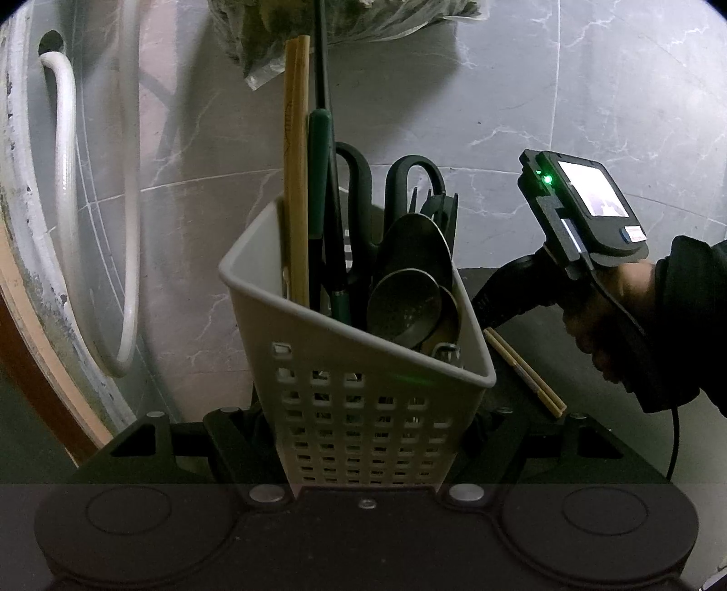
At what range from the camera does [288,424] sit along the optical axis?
0.105m

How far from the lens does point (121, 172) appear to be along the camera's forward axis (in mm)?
305

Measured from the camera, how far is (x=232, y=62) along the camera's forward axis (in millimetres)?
267

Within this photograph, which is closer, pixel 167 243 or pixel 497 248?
pixel 167 243

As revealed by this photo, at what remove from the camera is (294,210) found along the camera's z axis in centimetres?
11.6

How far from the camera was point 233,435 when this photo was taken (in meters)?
0.080

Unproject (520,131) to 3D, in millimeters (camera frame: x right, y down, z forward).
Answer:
(194, -227, 355)

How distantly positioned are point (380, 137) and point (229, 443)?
35.5cm

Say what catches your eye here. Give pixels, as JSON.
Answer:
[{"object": "dark worktop", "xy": [509, 400]}, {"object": "dark fork", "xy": [443, 206]}]

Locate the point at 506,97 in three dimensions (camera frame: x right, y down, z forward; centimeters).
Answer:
(17.1, -25.9, 32.8)

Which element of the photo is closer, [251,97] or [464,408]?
[464,408]

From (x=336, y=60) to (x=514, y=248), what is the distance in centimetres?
34.3

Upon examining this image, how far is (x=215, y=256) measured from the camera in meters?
0.393

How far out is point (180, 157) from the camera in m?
0.316

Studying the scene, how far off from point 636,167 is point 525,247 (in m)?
0.268

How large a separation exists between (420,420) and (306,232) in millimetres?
77

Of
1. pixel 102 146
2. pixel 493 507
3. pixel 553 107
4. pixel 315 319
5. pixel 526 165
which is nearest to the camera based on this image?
pixel 493 507

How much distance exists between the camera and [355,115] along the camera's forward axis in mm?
327
